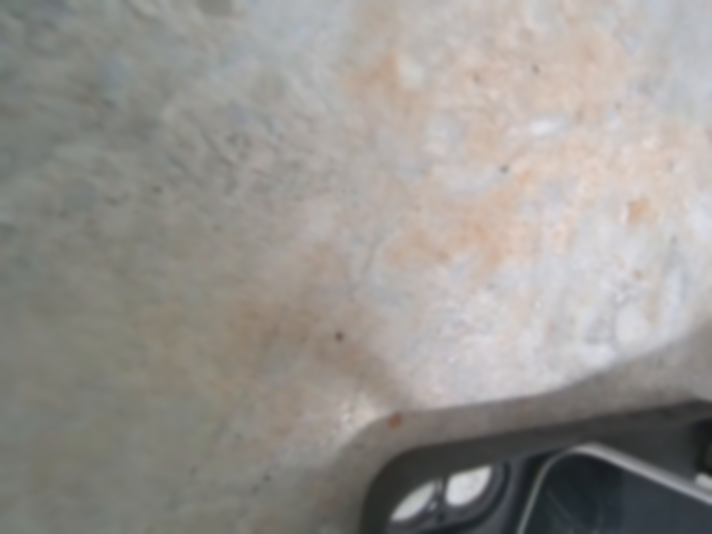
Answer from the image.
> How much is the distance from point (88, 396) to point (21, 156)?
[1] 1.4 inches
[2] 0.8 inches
[1]
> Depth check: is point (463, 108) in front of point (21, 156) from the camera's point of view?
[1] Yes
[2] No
[2]
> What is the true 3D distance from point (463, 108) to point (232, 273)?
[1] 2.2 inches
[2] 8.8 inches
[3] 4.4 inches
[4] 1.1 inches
[1]
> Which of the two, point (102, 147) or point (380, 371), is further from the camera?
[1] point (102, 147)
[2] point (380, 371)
[2]
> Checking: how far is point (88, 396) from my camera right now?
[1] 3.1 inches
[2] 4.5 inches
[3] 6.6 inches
[1]
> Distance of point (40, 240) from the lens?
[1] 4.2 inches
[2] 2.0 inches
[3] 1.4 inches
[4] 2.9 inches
[4]
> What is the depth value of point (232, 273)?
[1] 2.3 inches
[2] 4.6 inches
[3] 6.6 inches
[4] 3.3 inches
[4]
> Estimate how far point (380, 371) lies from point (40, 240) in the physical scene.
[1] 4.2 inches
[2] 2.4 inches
[2]
